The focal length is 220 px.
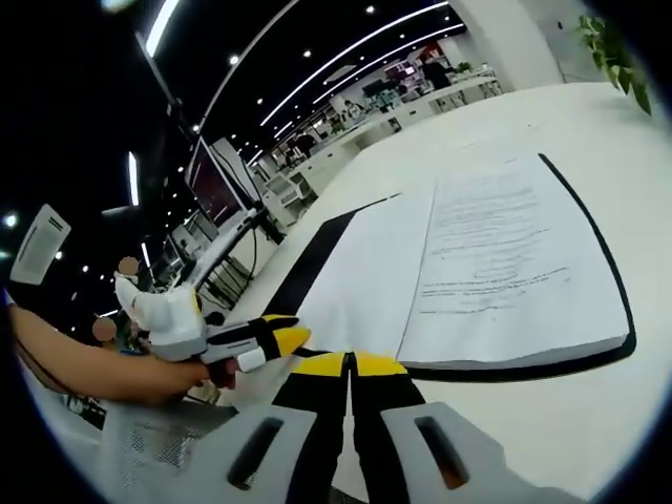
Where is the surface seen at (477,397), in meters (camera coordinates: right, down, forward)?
(0.088, 0.093, 0.106)

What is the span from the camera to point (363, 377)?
0.081m

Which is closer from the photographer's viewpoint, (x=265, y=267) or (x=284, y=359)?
(x=284, y=359)

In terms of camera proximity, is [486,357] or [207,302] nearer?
[486,357]

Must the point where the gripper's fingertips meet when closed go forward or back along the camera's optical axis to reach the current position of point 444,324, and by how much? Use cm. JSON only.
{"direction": "forward", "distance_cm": 2.8}

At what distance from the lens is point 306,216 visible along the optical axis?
694 millimetres

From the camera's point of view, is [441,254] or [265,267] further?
[265,267]

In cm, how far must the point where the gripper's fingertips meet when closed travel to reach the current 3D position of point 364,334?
7.7

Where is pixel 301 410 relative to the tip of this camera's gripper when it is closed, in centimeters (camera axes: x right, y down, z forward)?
(-1.8, -1.2, -6.7)

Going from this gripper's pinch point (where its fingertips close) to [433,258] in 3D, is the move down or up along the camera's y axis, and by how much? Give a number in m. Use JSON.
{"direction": "up", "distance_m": 0.060}

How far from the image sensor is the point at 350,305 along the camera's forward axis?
9.76 inches

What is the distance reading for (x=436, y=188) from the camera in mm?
316

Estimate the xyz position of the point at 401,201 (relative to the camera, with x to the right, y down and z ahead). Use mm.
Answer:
(97, -96, 363)

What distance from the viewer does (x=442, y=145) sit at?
0.472 metres

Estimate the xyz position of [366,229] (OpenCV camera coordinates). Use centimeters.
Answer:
(3.7, -4.6, 36.6)

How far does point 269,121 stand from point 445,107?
443.6cm

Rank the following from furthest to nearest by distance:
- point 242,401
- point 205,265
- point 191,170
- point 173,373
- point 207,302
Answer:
point 207,302 → point 191,170 → point 205,265 → point 242,401 → point 173,373

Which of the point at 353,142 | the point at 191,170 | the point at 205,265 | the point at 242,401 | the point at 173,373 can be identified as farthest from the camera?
the point at 353,142

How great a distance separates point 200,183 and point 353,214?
1.683ft

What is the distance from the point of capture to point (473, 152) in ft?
1.153

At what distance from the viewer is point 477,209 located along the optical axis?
22.2 centimetres

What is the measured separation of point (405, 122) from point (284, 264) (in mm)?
2182

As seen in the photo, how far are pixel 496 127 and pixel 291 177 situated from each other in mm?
3231

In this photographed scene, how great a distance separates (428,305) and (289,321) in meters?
0.186

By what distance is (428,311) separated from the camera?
174 millimetres

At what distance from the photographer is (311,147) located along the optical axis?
15.816 ft

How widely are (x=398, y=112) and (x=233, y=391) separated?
254.4cm
